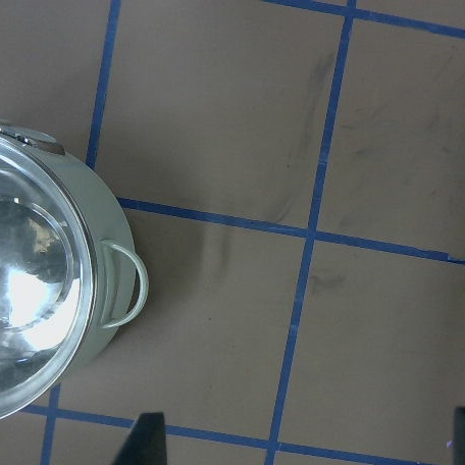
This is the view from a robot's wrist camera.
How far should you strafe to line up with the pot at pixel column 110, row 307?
Left 14.8 cm
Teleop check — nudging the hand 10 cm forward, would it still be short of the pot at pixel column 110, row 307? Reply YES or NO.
YES
